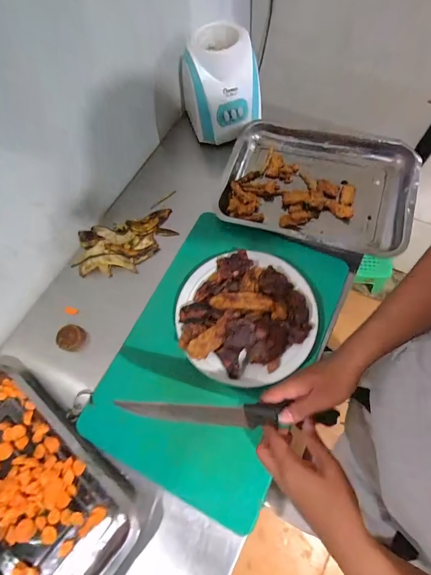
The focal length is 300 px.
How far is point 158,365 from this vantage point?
49.1 cm

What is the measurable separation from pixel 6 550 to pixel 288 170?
0.761 m

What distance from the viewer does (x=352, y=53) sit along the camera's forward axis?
2.194 feet

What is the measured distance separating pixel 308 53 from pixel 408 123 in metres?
0.341

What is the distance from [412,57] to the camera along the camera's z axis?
650 mm

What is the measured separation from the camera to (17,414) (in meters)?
0.484

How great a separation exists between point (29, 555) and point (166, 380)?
28.8 cm

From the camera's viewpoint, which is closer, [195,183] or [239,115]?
[239,115]

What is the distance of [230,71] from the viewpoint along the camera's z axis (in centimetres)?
53.3

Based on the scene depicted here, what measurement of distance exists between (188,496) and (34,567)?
22.1 centimetres

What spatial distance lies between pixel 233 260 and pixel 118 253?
21.5cm

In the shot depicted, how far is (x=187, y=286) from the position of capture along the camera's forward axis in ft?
1.682

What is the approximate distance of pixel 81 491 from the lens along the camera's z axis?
434mm

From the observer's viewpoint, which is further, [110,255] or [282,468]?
[110,255]

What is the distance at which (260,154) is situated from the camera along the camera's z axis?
64.3 centimetres

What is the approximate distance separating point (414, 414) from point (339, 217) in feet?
1.297

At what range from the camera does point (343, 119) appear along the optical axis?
31.20 inches

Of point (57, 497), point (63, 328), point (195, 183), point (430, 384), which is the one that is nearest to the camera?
point (430, 384)

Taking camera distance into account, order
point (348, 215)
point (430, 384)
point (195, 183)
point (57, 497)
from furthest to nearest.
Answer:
point (195, 183), point (348, 215), point (57, 497), point (430, 384)

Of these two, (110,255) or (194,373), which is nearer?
(194,373)

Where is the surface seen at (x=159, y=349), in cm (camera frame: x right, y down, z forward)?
(-9.5, 10.4, 50.9)

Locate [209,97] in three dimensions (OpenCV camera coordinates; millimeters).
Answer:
(-11, -359, 570)

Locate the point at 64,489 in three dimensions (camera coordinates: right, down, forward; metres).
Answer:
(-0.217, 0.290, 0.433)
